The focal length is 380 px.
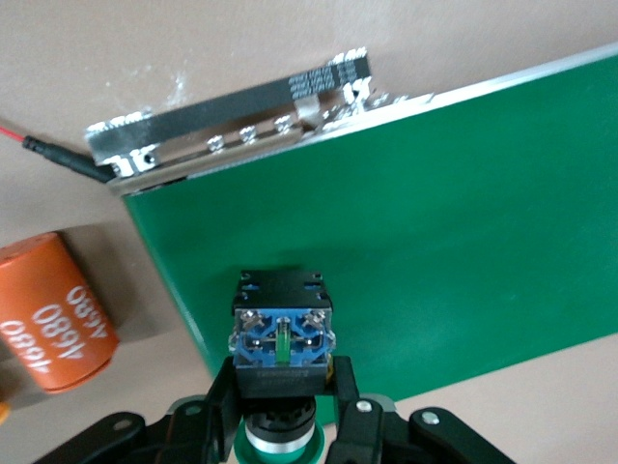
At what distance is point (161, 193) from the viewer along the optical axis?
0.496 ft

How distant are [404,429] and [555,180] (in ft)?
0.426

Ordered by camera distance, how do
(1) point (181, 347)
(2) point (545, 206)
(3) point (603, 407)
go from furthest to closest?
(3) point (603, 407) → (1) point (181, 347) → (2) point (545, 206)

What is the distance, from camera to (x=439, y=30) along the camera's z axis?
0.671 feet

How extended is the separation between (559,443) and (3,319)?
1.478 feet

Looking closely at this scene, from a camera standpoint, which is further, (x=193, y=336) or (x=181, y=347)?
(x=181, y=347)

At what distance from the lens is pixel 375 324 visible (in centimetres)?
18.6

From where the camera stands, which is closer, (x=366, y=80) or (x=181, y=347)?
(x=366, y=80)

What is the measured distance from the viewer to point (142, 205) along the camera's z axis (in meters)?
0.153

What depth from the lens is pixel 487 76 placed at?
0.712ft

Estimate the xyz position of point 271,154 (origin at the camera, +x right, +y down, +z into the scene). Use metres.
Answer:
(-0.016, -0.033, 0.150)

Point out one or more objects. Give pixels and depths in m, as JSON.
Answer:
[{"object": "green-capped button", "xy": [281, 340], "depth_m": 0.127}]

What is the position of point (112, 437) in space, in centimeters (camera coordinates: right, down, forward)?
(-5.5, 5.5, 10.2)

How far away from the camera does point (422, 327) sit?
0.621 feet

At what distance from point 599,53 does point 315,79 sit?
0.387 ft

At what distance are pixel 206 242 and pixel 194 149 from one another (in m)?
0.040

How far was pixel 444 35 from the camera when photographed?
206 millimetres

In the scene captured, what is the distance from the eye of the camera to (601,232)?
18.0cm
